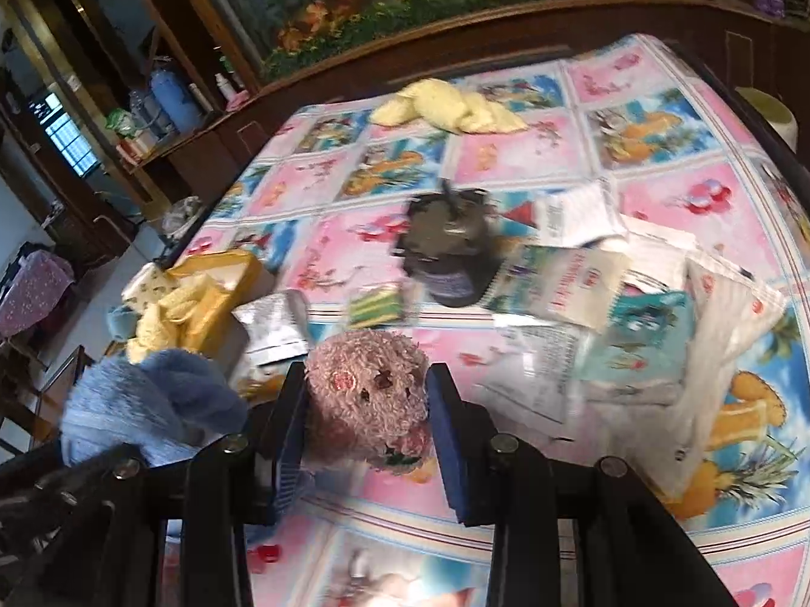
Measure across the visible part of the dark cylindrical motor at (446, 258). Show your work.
Real span: about 8.1 cm
Edges: (433, 300), (469, 189)
Span in the image = sqrt((469 - 433)^2 + (300 - 189)^2) = 117 px
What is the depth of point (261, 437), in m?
0.079
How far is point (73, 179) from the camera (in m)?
2.734
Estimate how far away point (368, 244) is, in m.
0.348
